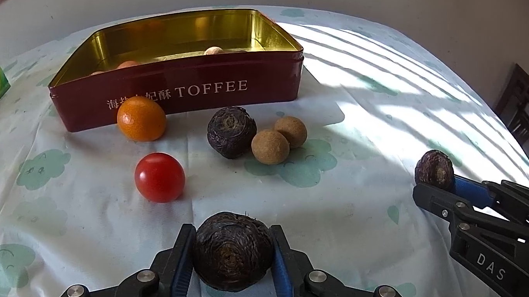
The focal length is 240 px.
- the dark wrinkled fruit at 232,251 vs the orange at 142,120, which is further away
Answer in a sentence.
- Of the two, the dark wrinkled fruit at 232,251 and the orange at 142,120, the farther is the orange.
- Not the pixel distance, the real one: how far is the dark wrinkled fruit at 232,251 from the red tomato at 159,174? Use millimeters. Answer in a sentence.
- The distance from the dark wrinkled fruit at 232,251 to the red tomato at 159,174 is 60 mm.
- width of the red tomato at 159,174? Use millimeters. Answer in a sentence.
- From the image, the width of the red tomato at 159,174 is estimated at 29 mm.
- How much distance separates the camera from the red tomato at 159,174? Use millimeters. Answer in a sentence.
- The red tomato at 159,174 is at a depth of 128 mm.
